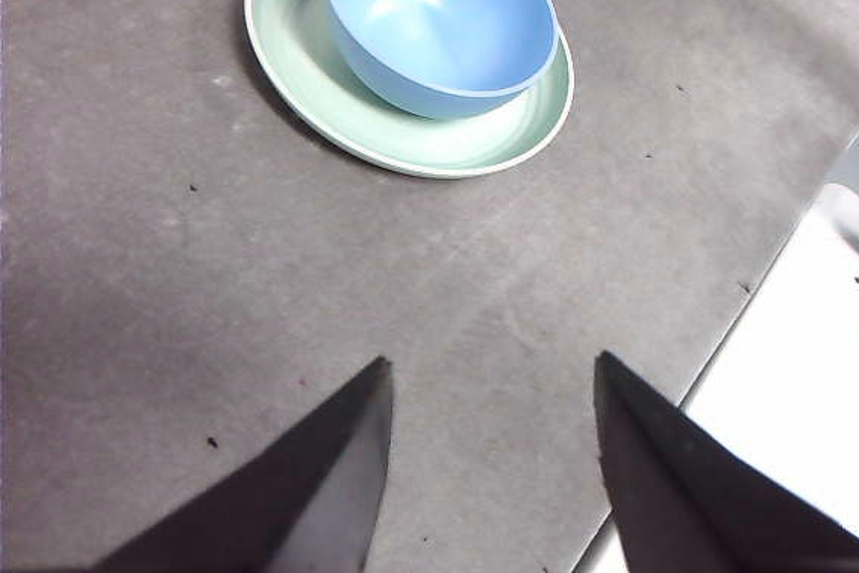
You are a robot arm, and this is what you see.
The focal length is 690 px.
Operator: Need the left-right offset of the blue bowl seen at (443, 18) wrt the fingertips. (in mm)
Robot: 35 left
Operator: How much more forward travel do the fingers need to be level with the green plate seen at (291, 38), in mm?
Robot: 298
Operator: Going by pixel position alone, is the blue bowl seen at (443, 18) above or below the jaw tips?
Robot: Above
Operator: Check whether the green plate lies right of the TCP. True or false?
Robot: False
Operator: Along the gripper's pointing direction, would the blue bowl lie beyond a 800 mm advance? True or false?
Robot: False
